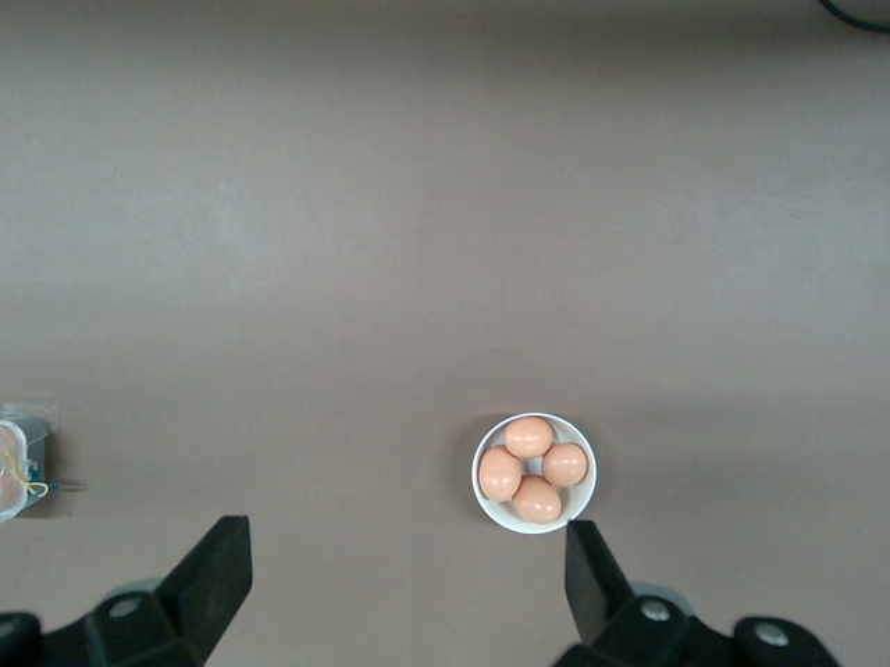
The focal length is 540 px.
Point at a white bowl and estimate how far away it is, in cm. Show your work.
Location: (576, 496)
Edge pixels: (472, 473), (595, 473)
Size in the image = 595 - 472 = 123 px
Physical size: about 12.0 cm
Depth = focal length * physical size / size in the image = 540 * 12.0 / 123 = 52.7 cm
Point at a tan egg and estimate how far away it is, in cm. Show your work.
Location: (536, 500)
Edge pixels: (513, 500), (559, 500)
Size in the image = 559 - 513 = 46 px
Physical size: about 4.3 cm
Depth = focal length * physical size / size in the image = 540 * 4.3 / 46 = 50.5 cm
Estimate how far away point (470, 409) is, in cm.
55.6
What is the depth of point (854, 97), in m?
0.527
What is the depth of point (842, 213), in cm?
53.5
